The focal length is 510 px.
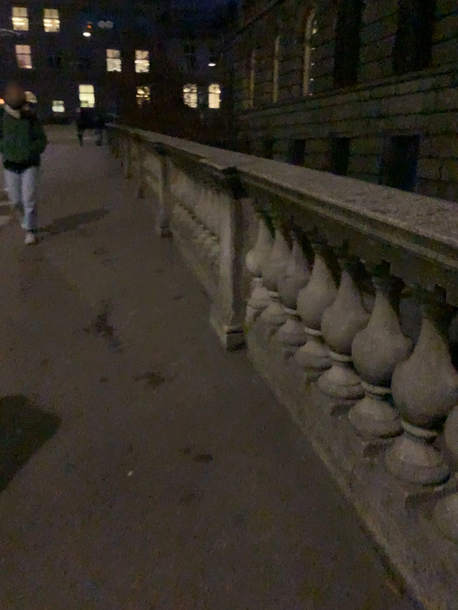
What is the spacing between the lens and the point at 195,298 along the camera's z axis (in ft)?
12.6

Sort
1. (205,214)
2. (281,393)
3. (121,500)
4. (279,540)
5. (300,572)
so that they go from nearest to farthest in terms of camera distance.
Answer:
(300,572)
(279,540)
(121,500)
(281,393)
(205,214)

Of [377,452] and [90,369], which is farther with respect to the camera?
[90,369]

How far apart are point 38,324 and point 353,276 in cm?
236

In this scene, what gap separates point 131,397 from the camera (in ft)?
8.30

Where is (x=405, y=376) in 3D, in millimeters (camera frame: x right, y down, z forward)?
(506, 223, 1459)

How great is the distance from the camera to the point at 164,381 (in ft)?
8.81

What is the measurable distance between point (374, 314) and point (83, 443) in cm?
133

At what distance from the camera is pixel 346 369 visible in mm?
1920

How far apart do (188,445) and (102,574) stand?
0.67 metres

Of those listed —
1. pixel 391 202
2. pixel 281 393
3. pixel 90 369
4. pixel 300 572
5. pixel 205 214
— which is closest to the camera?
pixel 391 202

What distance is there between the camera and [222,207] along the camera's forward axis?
289cm

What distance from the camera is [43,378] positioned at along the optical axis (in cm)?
273

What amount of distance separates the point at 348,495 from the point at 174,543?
0.62 metres

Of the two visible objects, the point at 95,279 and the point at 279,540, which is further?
the point at 95,279

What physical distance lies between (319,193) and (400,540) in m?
1.11

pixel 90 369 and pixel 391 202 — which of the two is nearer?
pixel 391 202

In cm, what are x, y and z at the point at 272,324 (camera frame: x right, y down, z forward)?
(23, 13, 264)

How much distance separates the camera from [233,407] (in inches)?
96.0

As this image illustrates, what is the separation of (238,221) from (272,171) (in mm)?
672

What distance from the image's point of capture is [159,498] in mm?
1860

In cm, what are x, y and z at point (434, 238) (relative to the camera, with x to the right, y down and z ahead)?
(46, -13, 115)

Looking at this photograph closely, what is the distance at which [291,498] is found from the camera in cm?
184
